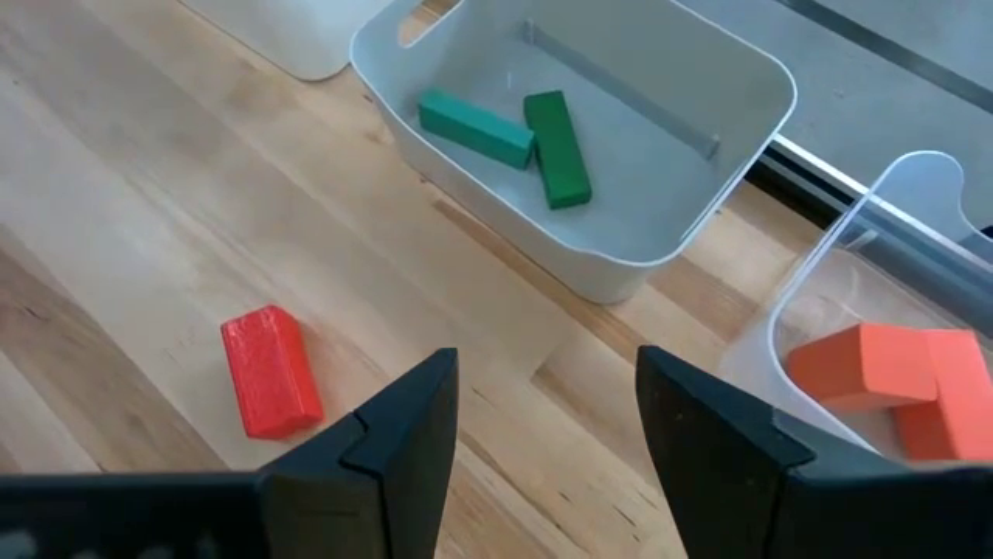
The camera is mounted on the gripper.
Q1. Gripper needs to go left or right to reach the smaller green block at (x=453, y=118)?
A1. Left

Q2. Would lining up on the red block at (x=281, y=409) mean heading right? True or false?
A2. False

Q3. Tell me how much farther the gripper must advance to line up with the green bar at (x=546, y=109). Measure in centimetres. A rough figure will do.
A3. 24cm

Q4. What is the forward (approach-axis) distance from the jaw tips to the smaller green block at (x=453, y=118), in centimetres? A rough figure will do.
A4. 22cm

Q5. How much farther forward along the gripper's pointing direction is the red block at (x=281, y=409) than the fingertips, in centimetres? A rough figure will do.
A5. 11cm

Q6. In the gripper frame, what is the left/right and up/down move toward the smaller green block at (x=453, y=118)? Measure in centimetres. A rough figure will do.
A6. 4cm left, 4cm up

